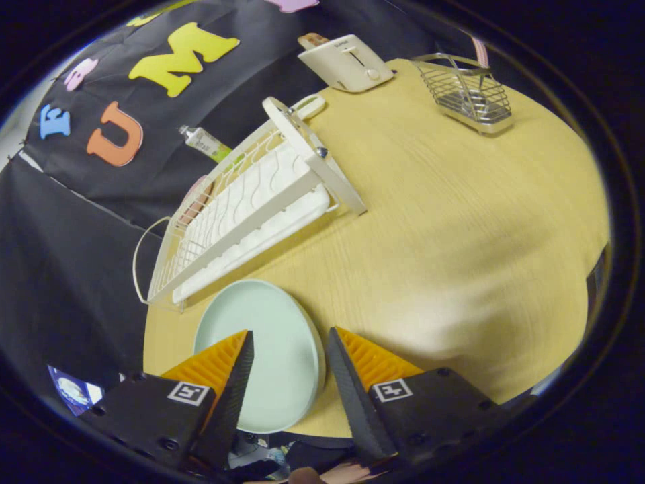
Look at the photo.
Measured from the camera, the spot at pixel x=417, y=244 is 185mm away.
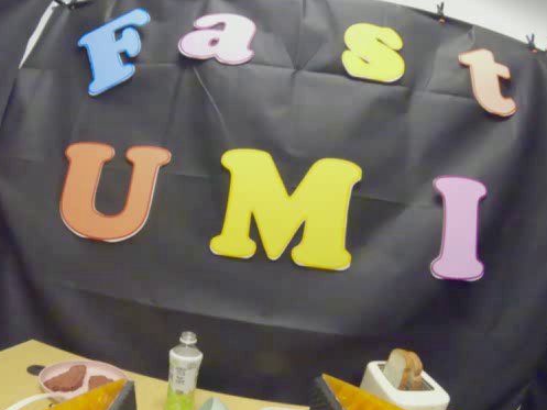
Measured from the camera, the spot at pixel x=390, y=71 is 905mm away.
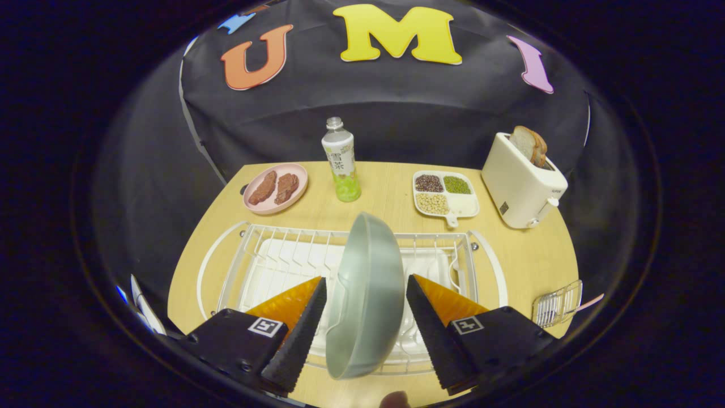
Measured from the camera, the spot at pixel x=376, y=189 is 469mm away.
